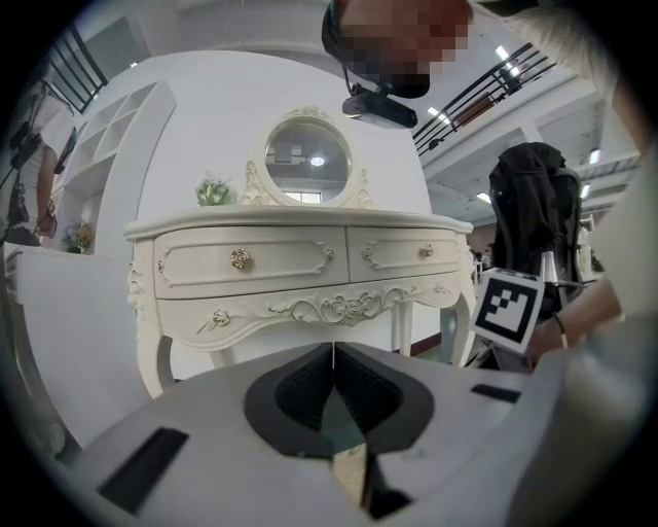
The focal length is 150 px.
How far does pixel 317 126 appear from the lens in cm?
75.4

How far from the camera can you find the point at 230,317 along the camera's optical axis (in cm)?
23.4

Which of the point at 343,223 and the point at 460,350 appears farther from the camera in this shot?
the point at 460,350

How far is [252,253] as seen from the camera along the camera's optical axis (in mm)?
255

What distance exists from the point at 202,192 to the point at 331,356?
74.9 cm

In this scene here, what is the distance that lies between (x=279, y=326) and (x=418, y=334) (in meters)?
0.877

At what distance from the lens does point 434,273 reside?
360 mm

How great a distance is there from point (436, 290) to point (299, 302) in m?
0.346

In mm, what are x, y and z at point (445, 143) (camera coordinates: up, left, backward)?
(2357, -2261, -2150)

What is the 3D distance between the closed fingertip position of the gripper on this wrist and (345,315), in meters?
0.203

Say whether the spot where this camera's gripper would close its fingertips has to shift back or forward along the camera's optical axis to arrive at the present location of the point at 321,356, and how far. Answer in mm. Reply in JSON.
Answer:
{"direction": "back", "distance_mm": 22}

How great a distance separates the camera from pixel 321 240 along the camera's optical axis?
305 millimetres

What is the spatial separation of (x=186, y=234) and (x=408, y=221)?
1.506 feet

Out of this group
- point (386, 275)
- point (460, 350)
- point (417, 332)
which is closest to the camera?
point (386, 275)

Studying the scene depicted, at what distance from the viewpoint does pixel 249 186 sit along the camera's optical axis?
619 millimetres

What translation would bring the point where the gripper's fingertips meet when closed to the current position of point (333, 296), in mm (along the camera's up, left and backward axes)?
(-12, 1, -193)

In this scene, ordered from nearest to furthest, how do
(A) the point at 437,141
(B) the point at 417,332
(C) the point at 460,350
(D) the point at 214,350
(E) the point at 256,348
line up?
(D) the point at 214,350, (C) the point at 460,350, (E) the point at 256,348, (B) the point at 417,332, (A) the point at 437,141

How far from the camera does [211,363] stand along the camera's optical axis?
0.566 metres

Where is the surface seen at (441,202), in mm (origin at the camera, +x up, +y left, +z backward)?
(1923, -3471, -4038)

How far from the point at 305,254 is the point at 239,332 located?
7.46 inches

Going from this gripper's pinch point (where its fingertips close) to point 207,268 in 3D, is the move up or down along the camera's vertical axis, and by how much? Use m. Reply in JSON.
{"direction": "up", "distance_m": 0.046}

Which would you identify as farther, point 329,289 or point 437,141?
point 437,141

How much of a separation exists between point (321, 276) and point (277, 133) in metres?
0.876

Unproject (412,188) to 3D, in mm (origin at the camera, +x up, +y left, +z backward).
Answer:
(519, -571, -937)

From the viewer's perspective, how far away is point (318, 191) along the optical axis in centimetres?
73.9

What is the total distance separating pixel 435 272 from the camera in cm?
36.0

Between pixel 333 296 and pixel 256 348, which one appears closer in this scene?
pixel 333 296
